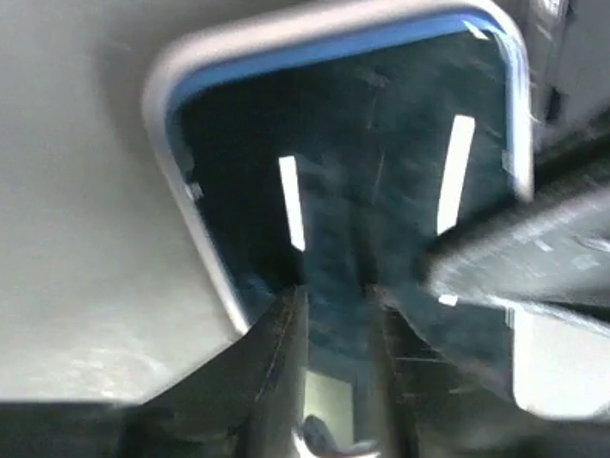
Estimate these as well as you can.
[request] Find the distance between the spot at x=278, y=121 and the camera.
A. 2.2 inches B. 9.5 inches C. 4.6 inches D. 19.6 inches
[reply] C
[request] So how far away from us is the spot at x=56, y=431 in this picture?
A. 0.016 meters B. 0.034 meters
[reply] B
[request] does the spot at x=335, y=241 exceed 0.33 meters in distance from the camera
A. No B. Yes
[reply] A
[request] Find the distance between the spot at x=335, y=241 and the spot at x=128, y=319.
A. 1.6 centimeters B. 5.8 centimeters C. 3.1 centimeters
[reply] B
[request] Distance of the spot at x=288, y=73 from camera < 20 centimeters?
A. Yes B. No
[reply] A
